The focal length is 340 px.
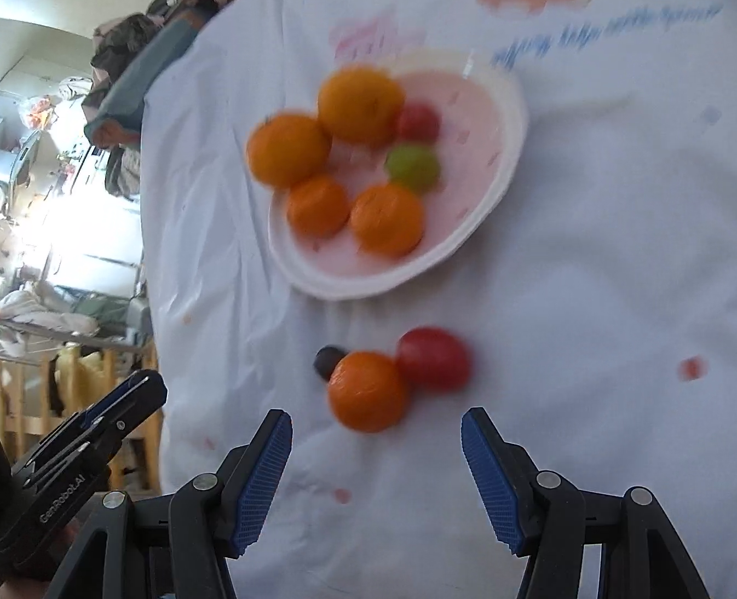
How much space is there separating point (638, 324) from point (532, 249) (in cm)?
6.1

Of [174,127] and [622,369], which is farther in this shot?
[174,127]

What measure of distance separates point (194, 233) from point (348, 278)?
23.8 centimetres

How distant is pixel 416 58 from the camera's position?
0.670 ft

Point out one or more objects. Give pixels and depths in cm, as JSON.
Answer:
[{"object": "red fruit", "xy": [433, 358], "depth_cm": 15.0}, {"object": "plate", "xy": [504, 145], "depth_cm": 15.2}]

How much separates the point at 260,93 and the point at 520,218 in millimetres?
355

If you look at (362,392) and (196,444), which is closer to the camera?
(362,392)

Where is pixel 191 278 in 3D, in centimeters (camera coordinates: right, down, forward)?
(-18.0, -2.4, 31.1)

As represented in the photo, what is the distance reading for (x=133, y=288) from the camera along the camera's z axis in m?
2.061

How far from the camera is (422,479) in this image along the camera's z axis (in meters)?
0.153

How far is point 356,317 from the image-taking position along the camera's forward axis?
20.7 centimetres

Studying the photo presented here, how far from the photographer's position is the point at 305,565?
165mm

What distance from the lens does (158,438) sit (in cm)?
114.2

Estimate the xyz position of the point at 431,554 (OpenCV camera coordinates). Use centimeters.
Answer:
(3.1, 12.7, 13.2)

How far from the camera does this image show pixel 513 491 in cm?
6.4

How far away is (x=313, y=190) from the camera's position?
0.717 ft

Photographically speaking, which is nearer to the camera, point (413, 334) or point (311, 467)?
point (413, 334)

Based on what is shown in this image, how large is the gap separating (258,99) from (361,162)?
21.6cm
